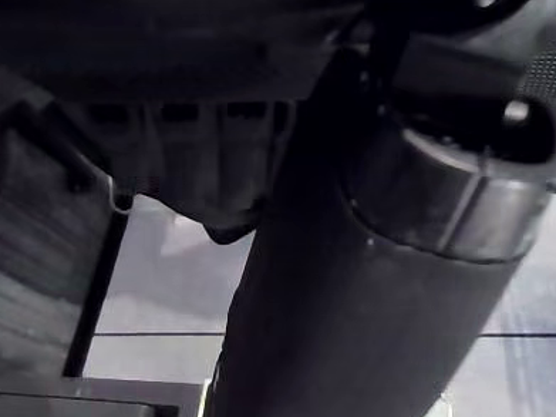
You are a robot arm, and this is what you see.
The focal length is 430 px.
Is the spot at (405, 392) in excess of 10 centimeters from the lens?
No.
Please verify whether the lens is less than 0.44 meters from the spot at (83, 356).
No.
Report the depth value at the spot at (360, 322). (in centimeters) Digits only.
6.2
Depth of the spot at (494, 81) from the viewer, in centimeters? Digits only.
5.7
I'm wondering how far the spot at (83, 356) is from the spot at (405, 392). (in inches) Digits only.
39.0
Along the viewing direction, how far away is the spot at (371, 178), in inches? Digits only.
2.2
